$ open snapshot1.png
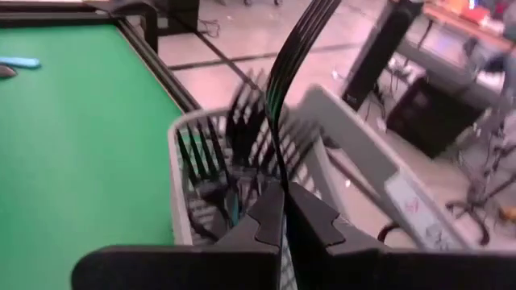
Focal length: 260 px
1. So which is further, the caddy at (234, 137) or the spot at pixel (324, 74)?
spot at pixel (324, 74)
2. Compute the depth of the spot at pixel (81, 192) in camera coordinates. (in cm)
27.9
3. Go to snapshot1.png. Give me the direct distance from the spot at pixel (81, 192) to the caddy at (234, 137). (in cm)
21.2
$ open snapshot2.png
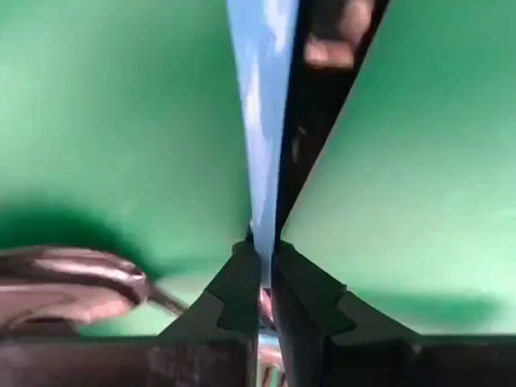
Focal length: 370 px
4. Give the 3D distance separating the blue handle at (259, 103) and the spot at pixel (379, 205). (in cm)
4.9
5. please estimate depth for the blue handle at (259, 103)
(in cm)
8.9
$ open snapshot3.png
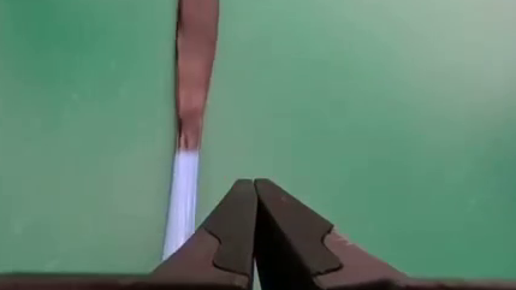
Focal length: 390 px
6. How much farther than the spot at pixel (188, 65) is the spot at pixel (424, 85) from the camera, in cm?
3.2
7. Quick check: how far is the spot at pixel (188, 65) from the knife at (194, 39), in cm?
1.6
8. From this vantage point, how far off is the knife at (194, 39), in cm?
18.2
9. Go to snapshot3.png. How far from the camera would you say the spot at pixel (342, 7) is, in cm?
21.6
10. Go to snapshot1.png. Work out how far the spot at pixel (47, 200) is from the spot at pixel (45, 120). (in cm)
12.7
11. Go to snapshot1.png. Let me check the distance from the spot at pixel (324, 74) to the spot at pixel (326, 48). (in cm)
61.5
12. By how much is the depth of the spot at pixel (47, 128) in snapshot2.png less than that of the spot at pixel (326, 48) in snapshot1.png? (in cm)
273.2
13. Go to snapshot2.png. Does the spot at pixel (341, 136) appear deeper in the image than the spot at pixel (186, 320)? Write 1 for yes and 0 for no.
1
